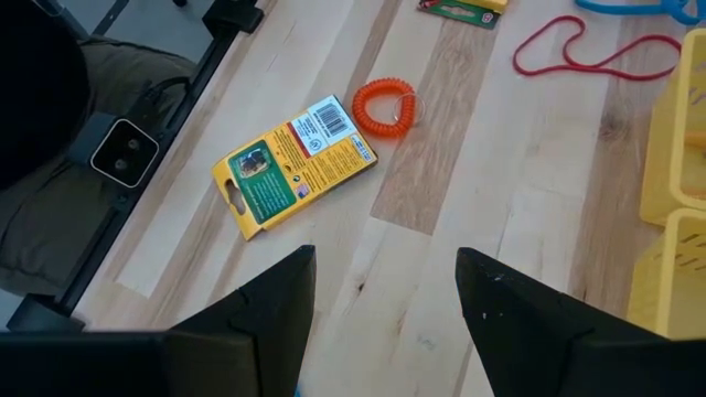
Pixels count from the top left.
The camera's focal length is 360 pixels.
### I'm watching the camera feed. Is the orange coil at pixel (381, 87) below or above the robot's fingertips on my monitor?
In the picture, the orange coil at pixel (381, 87) is above the robot's fingertips.

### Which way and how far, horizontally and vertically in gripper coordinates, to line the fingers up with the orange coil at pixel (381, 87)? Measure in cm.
It's 1.1cm right and 3.8cm up.

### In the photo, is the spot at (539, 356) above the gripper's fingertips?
No.

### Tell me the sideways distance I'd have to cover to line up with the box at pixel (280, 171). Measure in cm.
6.5cm left or so.

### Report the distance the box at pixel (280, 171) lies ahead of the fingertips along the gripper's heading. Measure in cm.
16.2cm from the fingertips.

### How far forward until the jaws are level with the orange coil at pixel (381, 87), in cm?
20.7cm forward.

